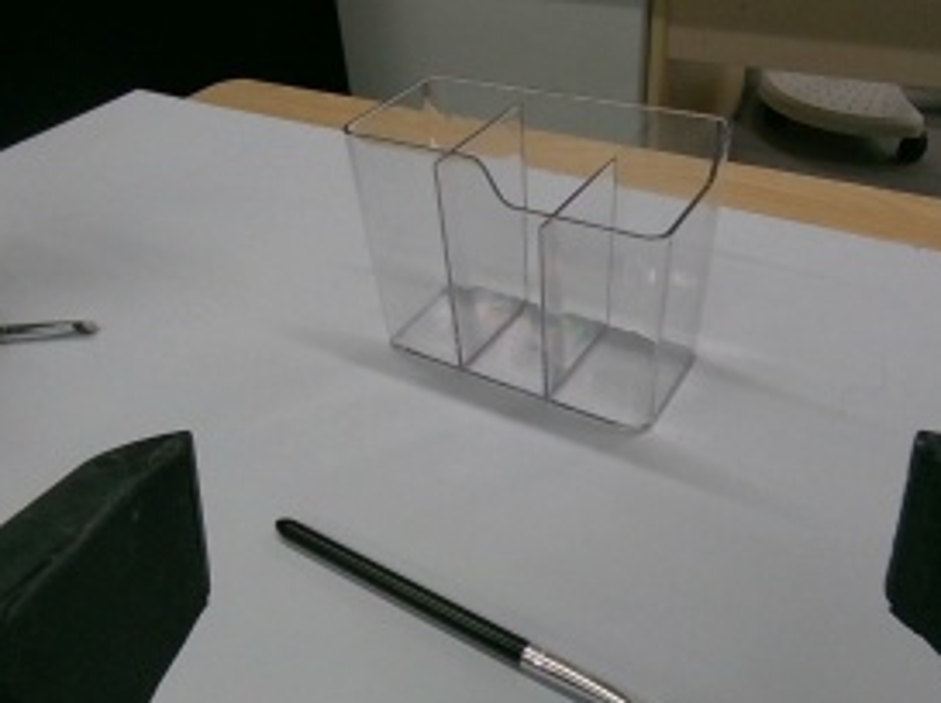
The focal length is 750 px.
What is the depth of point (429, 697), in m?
0.218
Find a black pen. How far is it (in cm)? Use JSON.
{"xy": [36, 332], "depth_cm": 37.2}
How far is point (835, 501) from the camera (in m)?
0.256
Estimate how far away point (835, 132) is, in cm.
177.6
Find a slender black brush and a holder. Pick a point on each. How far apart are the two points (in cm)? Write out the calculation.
Slender black brush: at (446, 611), depth ≈ 23.4 cm
Holder: at (491, 280), depth ≈ 27.7 cm
Difference across the image ≈ 11.2 cm
Depth difference = 27.7 - 23.4 = 4.3 cm
Total distance = sqrt(difference across the image^2 + depth difference^2) = sqrt(11.2^2 + 4.3^2) = 12.0 cm
